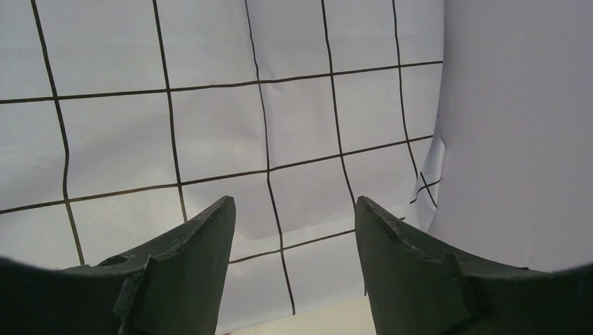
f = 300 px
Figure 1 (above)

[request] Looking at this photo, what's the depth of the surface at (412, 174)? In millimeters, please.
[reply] About 350 mm.
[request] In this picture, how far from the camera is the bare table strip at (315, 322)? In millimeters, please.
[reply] Its depth is about 332 mm.
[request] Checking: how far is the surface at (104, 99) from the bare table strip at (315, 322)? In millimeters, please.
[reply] roughly 300 mm
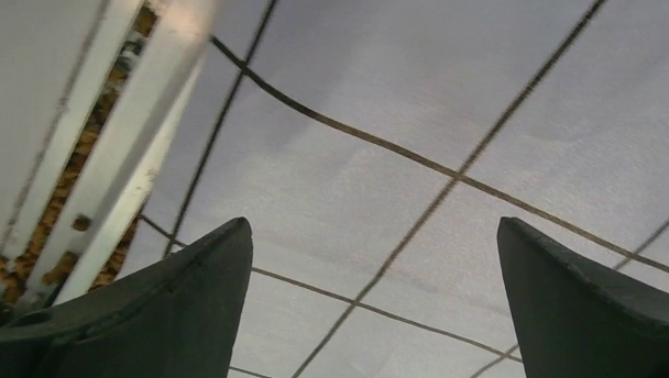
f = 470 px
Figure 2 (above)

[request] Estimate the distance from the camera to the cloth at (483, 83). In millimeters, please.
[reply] Somewhere near 140 mm.
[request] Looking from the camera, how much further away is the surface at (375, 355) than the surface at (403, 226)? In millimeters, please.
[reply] Roughly 59 mm farther from the camera.
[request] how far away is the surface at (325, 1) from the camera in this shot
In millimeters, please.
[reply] I'd say 131 mm.
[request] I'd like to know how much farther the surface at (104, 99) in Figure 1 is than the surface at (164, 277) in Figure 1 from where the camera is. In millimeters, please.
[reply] By about 168 mm.
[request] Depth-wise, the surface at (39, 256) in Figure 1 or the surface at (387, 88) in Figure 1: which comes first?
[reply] The surface at (39, 256) in Figure 1 is the nearer one.
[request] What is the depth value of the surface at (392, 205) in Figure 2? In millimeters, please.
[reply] Its depth is about 176 mm.
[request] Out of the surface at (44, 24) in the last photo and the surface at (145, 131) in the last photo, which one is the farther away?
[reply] My answer is the surface at (145, 131) in the last photo.
